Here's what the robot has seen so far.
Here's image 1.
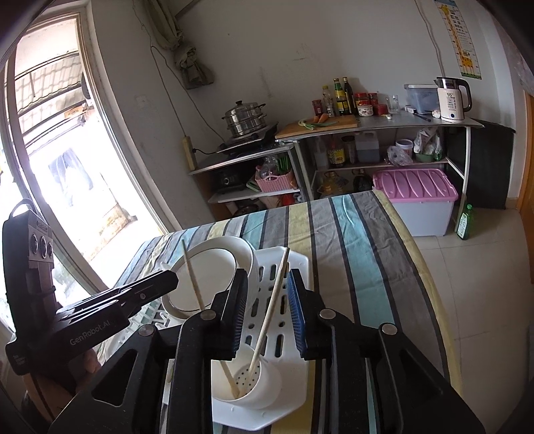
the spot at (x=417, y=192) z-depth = 36.0 inches
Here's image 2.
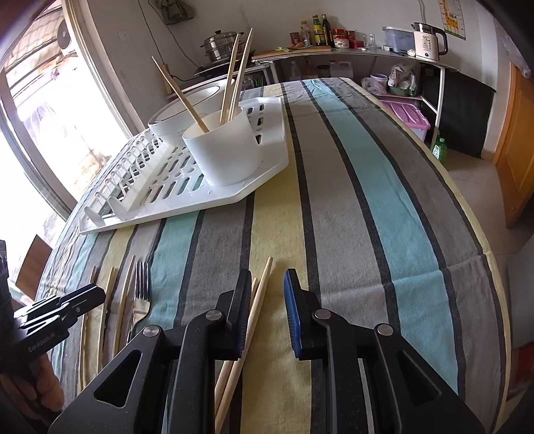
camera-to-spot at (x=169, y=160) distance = 12.0 inches
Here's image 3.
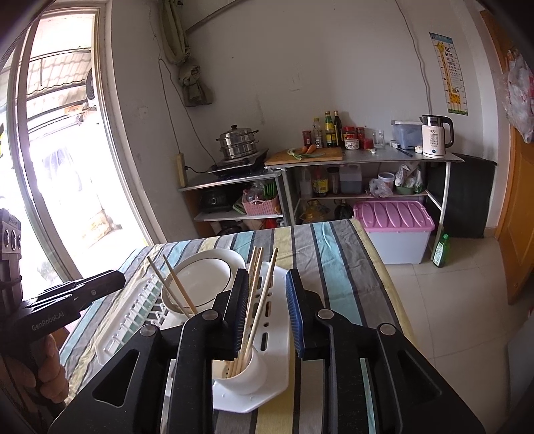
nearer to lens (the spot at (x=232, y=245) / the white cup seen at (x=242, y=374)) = the white cup seen at (x=242, y=374)
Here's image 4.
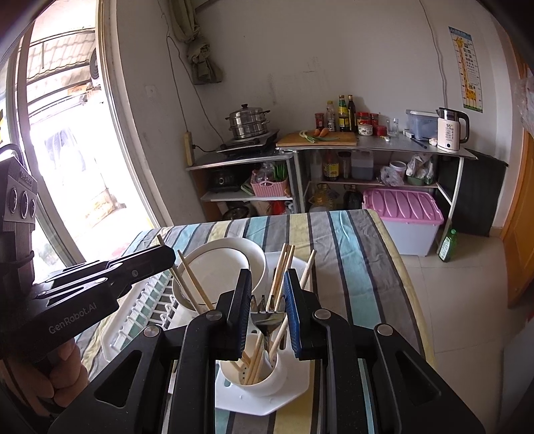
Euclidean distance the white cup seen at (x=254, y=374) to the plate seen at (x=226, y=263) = 7.6 inches
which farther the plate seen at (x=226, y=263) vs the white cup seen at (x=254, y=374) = the plate
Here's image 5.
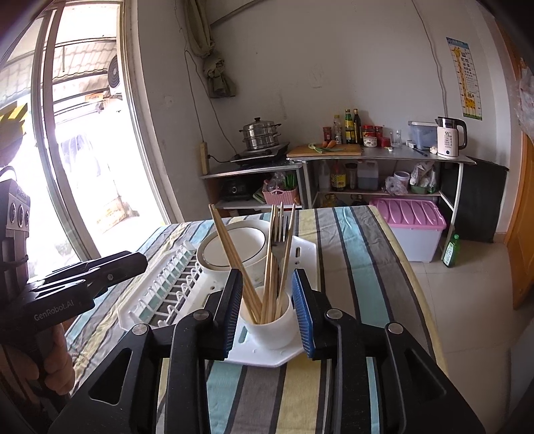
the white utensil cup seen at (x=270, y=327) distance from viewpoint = 8.4 inches
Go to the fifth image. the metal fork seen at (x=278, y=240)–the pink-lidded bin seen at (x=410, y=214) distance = 49.2 inches
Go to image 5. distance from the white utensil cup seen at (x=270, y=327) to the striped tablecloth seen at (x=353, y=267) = 8.5 inches
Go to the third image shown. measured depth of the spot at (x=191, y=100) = 53.6 inches
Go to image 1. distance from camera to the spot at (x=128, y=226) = 124.5 inches
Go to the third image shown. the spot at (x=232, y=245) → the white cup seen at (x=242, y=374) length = 14.9 inches
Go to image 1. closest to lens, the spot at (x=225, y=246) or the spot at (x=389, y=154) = the spot at (x=225, y=246)
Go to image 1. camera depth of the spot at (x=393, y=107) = 36.9 inches
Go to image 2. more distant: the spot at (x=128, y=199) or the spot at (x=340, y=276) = the spot at (x=128, y=199)
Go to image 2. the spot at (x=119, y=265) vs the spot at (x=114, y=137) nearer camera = the spot at (x=119, y=265)
